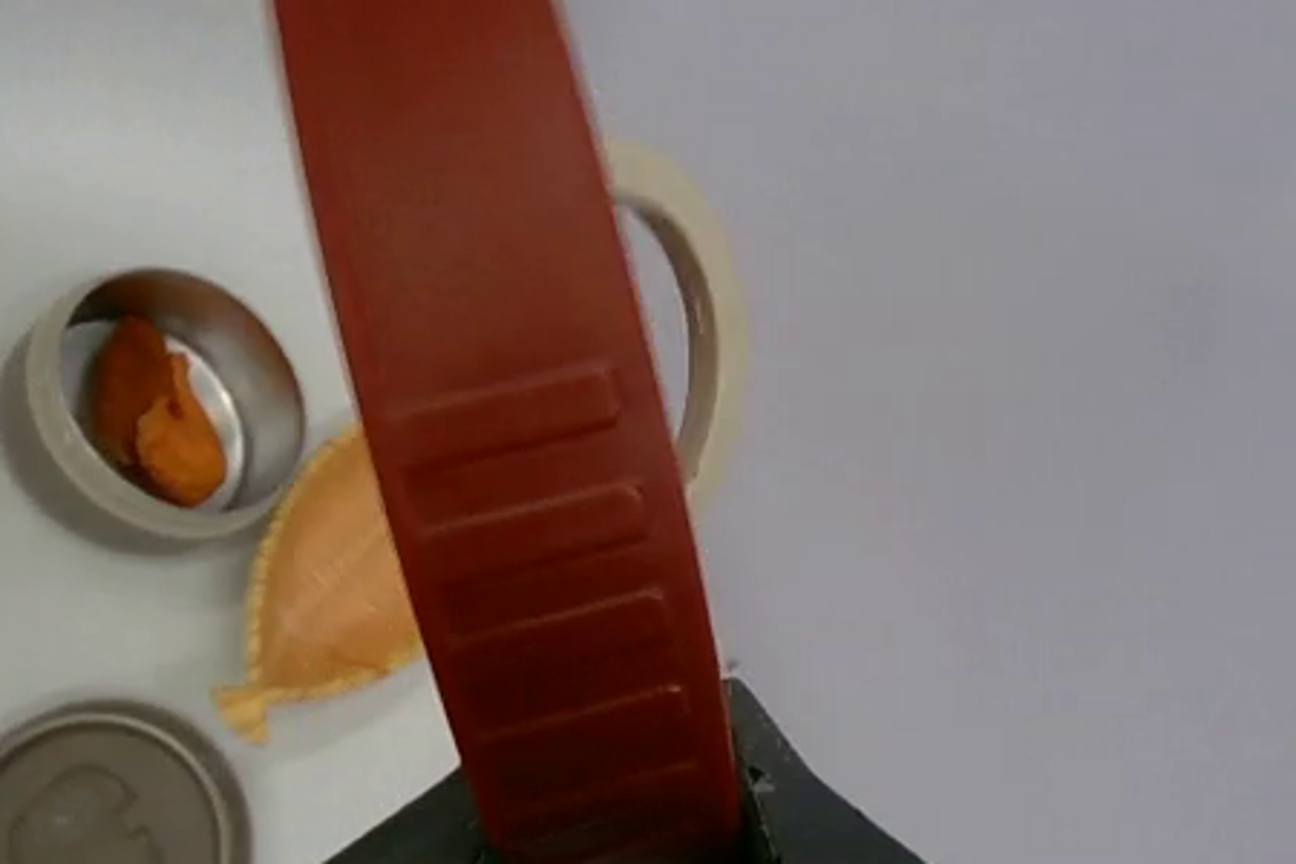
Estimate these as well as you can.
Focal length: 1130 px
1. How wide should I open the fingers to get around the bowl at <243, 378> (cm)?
It measures about 11.8 centimetres.
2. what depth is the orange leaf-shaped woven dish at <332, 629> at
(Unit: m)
It's 0.510 metres away.
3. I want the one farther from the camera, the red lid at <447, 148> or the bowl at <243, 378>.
The farther one is the bowl.
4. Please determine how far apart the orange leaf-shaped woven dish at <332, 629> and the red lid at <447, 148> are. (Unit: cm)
That's roughly 45.8 centimetres.
